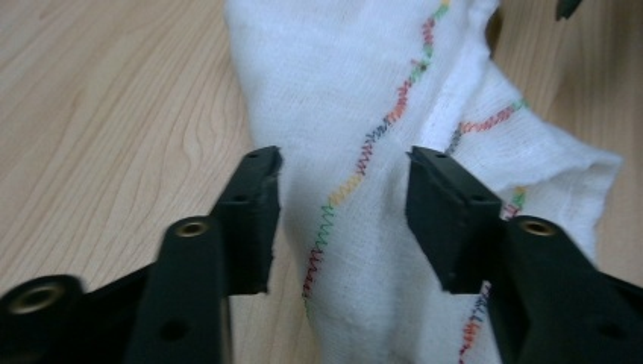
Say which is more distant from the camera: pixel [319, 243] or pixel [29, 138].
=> Pixel [29, 138]
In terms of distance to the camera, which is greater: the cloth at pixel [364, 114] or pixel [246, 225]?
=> The cloth at pixel [364, 114]
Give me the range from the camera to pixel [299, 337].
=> Approximately 11.9cm
